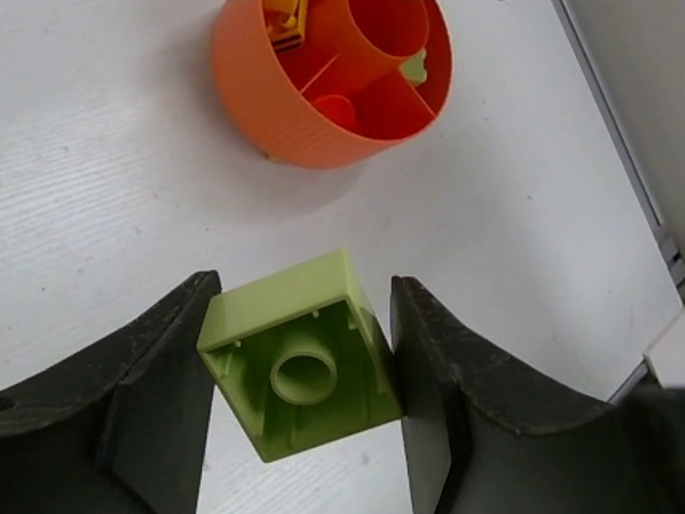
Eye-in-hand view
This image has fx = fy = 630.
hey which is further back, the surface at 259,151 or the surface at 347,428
the surface at 259,151
